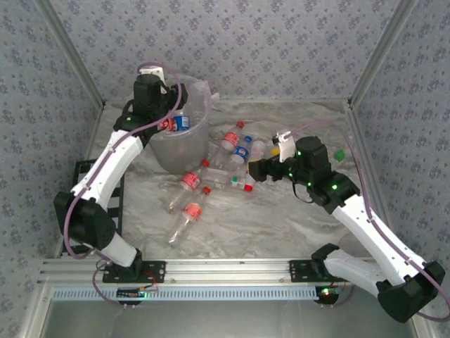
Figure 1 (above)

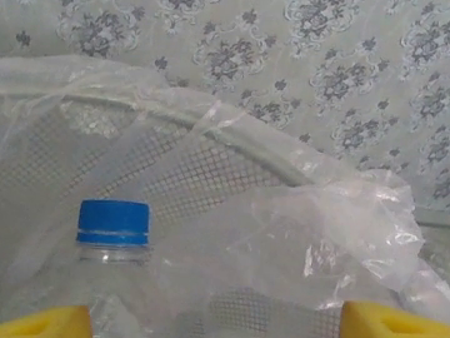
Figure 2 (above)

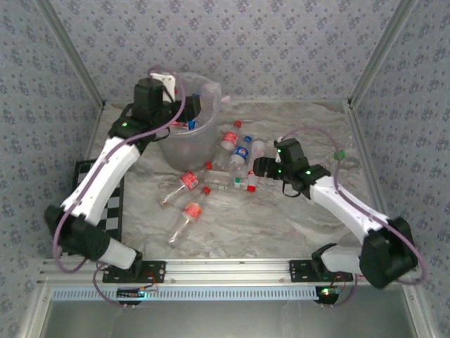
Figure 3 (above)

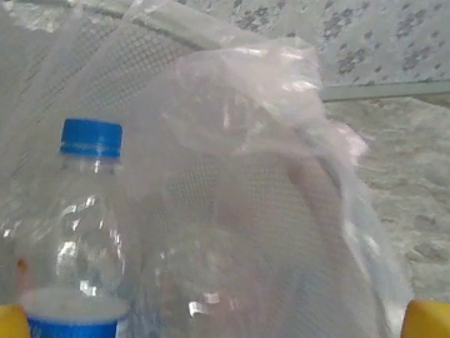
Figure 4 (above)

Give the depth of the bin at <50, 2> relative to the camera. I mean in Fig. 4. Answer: 209 millimetres.
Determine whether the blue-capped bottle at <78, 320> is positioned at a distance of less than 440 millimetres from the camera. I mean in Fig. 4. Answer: Yes.
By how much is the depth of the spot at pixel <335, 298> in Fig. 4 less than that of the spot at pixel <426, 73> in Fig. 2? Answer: 299 millimetres.
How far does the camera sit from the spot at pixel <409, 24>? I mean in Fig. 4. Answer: 637 millimetres.
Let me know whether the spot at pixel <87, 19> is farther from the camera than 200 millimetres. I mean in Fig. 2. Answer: Yes.
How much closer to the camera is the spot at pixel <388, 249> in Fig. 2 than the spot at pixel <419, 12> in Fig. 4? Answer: 444 millimetres.
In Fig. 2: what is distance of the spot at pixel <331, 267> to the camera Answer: 179 millimetres.
